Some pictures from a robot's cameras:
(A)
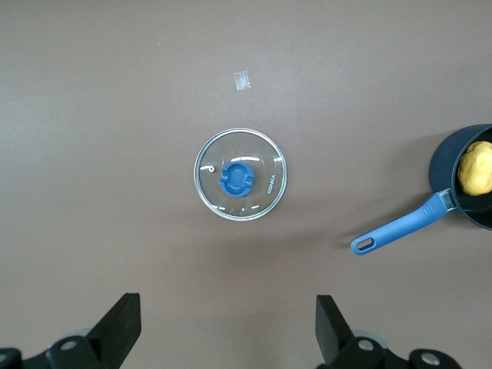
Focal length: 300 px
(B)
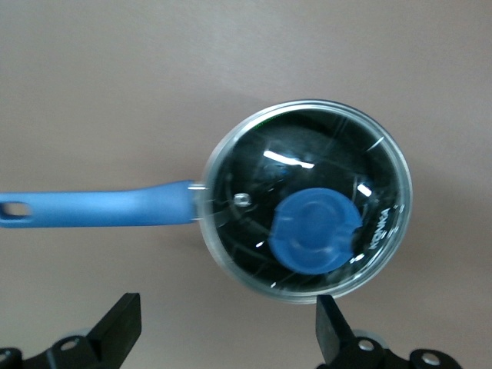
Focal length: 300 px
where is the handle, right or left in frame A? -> Right.
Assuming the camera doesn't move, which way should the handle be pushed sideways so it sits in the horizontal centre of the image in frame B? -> Right.
